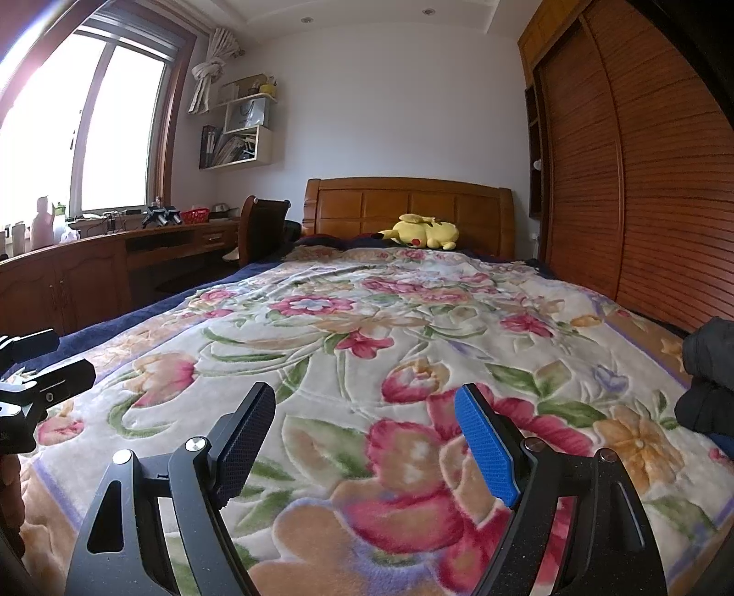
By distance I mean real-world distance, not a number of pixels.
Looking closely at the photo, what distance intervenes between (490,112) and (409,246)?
118.9 centimetres

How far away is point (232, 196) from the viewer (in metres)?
1.888

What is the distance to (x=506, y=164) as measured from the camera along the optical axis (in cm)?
156.6

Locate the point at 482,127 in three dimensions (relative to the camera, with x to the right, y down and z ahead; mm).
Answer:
(789, -1275, 1515)

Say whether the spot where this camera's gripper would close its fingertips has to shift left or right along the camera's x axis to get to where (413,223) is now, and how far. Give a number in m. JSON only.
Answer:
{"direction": "right", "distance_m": 0.267}

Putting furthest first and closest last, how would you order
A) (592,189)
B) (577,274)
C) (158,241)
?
(158,241)
(577,274)
(592,189)

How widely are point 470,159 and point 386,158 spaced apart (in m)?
0.561

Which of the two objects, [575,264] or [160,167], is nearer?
[575,264]

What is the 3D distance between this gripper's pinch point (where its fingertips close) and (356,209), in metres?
1.751

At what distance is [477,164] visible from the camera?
1606 millimetres

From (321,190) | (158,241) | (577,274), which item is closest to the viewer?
(577,274)

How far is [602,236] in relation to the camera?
21.60 inches

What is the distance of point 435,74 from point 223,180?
1771 millimetres

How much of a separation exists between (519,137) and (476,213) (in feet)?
2.298

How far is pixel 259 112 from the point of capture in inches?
65.42

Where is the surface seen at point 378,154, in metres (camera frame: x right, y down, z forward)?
(0.084, -1.066, 1.689)

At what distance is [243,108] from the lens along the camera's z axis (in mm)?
1656

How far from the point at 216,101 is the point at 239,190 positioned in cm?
82.8

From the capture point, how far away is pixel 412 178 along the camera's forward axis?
166.6 cm

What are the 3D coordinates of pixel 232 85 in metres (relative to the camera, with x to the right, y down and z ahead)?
(-1.042, -1.801, 1.515)

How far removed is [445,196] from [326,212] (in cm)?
76.5

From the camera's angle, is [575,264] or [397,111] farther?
[397,111]

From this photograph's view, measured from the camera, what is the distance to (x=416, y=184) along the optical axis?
1.666m

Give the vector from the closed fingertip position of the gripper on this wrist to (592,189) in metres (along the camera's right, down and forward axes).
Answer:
(0.642, -0.396, 0.433)

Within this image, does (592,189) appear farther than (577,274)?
No

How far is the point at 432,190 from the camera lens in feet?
5.441
